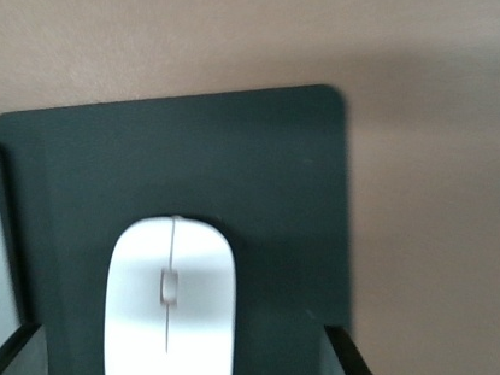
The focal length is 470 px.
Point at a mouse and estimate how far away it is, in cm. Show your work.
Location: (171, 327)
Endpoints: (104, 330), (234, 330)
Size in pixels = 234 - 104 = 130 px
Actual size ≈ 5.8 cm
Depth = focal length * actual size / size in pixels = 470 * 5.8 / 130 = 21.0 cm
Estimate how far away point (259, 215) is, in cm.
20.8
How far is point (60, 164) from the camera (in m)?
0.208
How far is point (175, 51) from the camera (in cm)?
19.6
